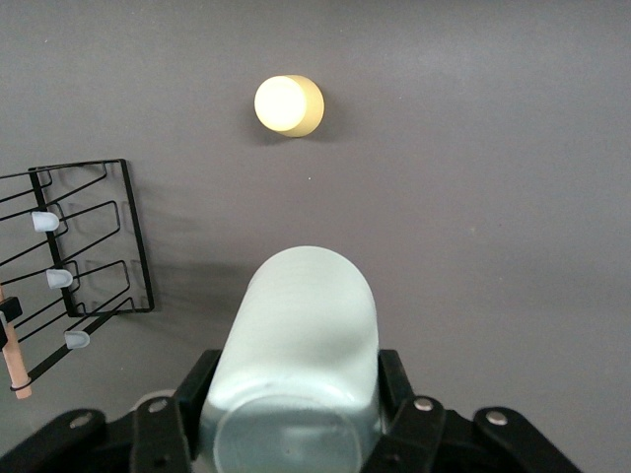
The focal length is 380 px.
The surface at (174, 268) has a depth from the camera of 557 mm.
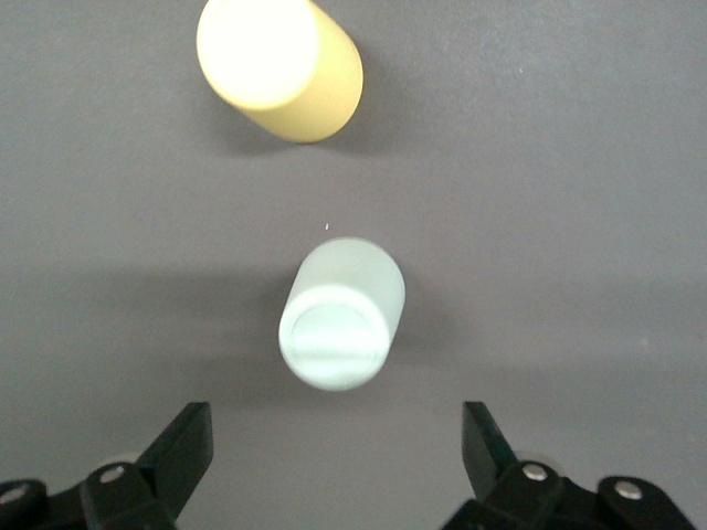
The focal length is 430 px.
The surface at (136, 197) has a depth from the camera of 285 mm.
